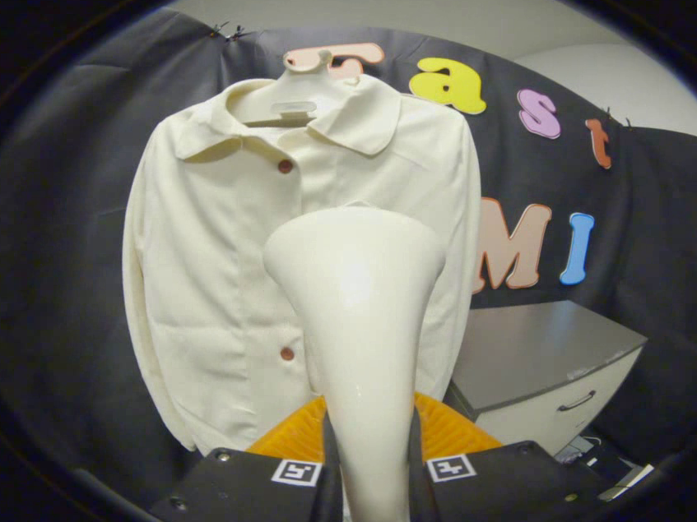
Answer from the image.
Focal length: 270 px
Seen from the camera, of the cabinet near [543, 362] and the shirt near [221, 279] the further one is the cabinet.
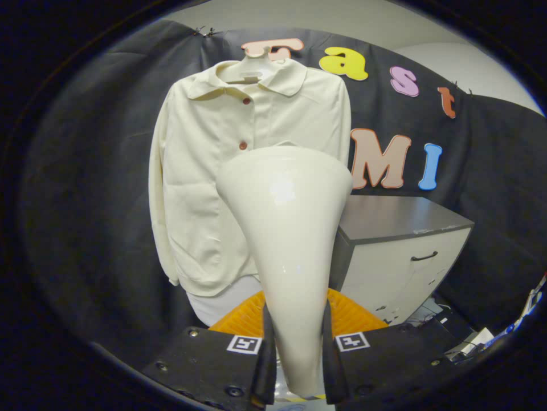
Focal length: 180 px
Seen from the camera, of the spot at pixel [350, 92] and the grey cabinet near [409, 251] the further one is the spot at pixel [350, 92].
